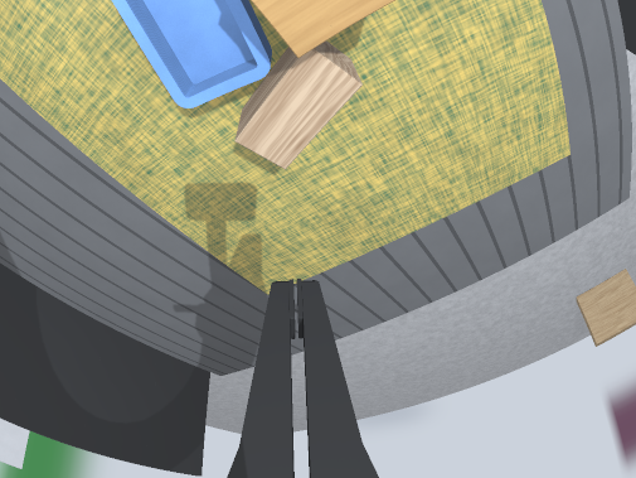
quick check: the block at (296, 102) or the spot at pixel (117, 260) closer to cam?
Options: the spot at pixel (117, 260) | the block at (296, 102)
-> the block at (296, 102)
Is the tray at (190, 17) out past 8 centimetres from the camera?
Options: No | Yes
-> Yes
Say how far the tray at (190, 17) is from the block at (296, 102).
Options: 9.1 centimetres | 16.2 centimetres | 28.9 centimetres | 5.1 centimetres
-> 9.1 centimetres
How far would I have to move to get from the spot at pixel (176, 25) to the spot at pixel (160, 99) in a straight line?
Options: 5.9 centimetres | 9.4 centimetres | 3.7 centimetres | 15.1 centimetres
-> 5.9 centimetres
